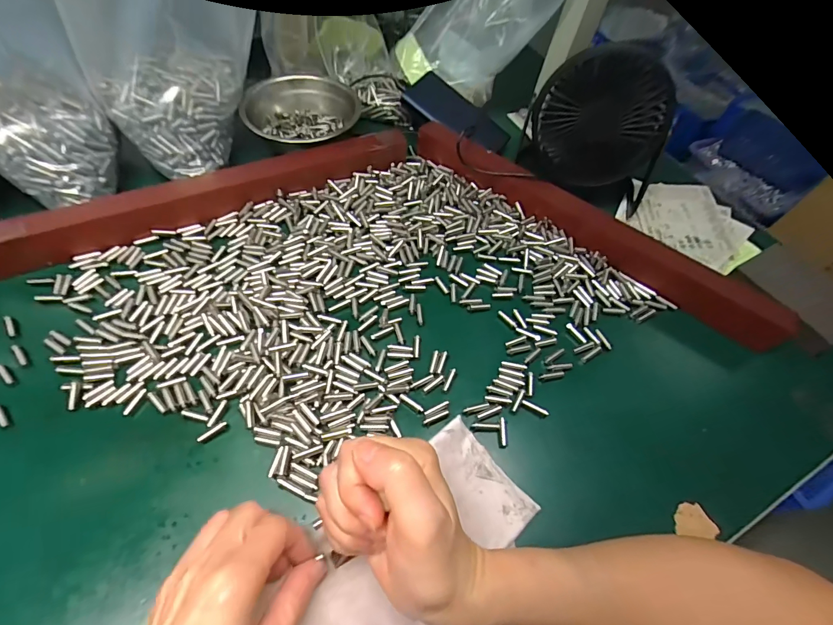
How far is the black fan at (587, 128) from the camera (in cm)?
42.2
